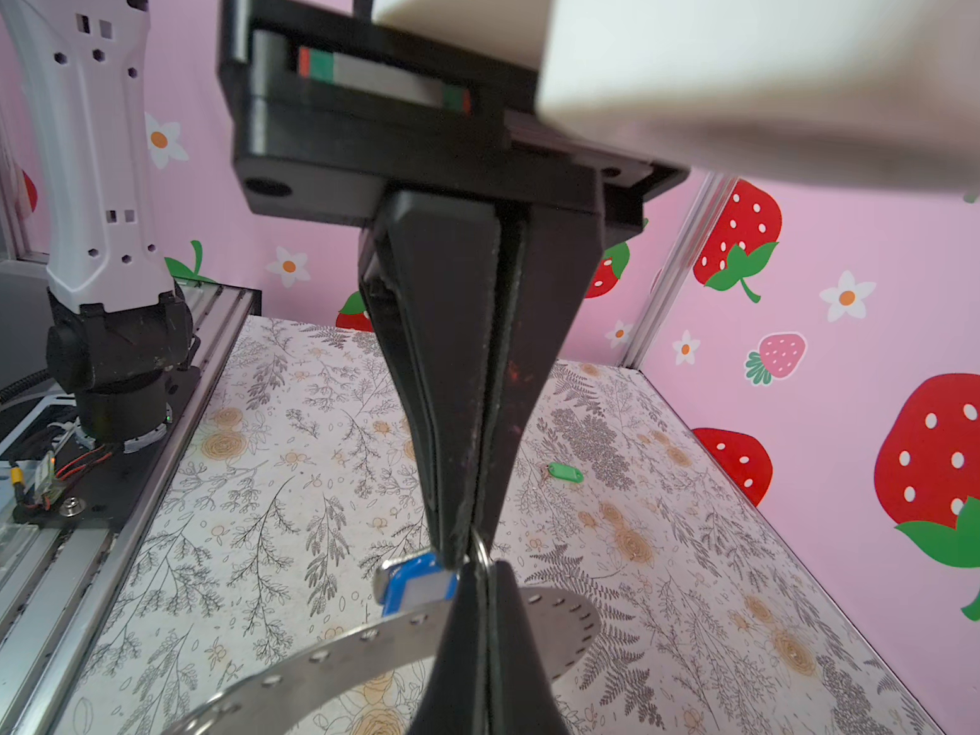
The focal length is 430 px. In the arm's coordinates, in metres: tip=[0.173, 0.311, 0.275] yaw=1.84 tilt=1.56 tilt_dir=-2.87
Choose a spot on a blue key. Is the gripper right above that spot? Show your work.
Blue key: pixel (417, 585)
Going straight down, the gripper lands: below the image
Error right in the image: about -0.013 m
Error up in the image: about 0.010 m
Image right, in the arm's axes = (cos(yaw), sin(yaw)) = (cos(1.84), sin(1.84)) = (-0.266, 0.964)
Image up, in the arm's axes = (-sin(yaw), cos(yaw)) = (-0.964, -0.266)
Move = error right * image right + error up * image up = -0.013 * (-0.266, 0.964) + 0.010 * (-0.964, -0.266) = (-0.006, -0.015) m
Target = tip + move = (0.173, 0.311) + (-0.006, -0.015) = (0.167, 0.296) m
Length of the move = sqrt((-0.006)^2 + (-0.015)^2) = 0.016 m
Lined up (within 0.02 m)? 0.016 < 0.02, so yes
